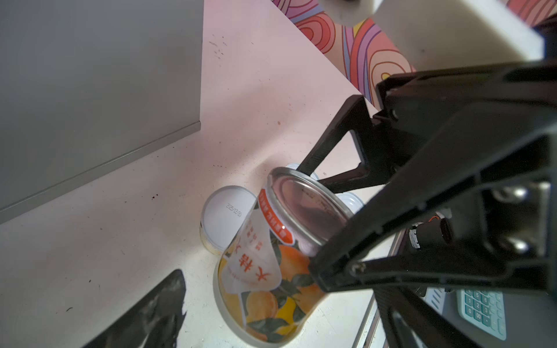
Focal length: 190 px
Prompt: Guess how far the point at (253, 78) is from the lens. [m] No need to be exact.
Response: 0.43 m

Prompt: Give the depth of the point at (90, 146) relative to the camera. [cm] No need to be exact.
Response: 21 cm

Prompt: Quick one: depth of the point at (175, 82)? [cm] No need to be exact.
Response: 22 cm

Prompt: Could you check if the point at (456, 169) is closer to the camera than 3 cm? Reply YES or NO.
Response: NO

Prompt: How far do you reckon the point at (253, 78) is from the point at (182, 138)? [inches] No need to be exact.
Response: 8 in

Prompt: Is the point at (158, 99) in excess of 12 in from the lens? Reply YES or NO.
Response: NO

